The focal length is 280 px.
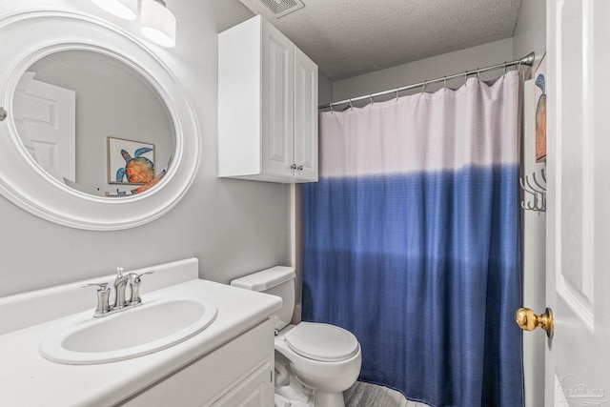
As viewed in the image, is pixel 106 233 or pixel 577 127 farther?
pixel 106 233

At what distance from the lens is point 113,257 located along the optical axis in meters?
1.07

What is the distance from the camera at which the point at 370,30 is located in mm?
1900

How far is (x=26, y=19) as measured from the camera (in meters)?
0.86

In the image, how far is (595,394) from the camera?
38 centimetres

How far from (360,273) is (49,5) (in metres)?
1.93

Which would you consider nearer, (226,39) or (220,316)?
(220,316)

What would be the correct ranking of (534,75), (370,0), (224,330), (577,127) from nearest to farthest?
(577,127) → (224,330) → (534,75) → (370,0)

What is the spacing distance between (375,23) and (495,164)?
118 centimetres

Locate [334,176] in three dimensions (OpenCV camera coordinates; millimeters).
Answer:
(210, -193, 1985)

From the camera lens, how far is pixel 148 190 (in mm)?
1172

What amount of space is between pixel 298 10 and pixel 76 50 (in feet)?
4.06

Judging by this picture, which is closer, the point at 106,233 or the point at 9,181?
the point at 9,181

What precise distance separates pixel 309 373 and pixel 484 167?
4.69 feet

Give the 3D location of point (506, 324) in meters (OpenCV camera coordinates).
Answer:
(1.03, 0.62, 1.41)

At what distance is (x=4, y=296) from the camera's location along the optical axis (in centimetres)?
81

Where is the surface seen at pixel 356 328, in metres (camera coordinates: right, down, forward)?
(0.36, 0.86, 1.90)

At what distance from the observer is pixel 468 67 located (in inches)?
84.0

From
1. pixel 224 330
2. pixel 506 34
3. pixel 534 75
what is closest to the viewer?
pixel 224 330

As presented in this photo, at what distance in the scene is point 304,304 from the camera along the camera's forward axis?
2.11 m

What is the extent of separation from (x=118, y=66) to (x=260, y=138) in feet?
2.06

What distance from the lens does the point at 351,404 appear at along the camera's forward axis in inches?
66.5

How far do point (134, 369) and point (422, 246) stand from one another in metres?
1.54
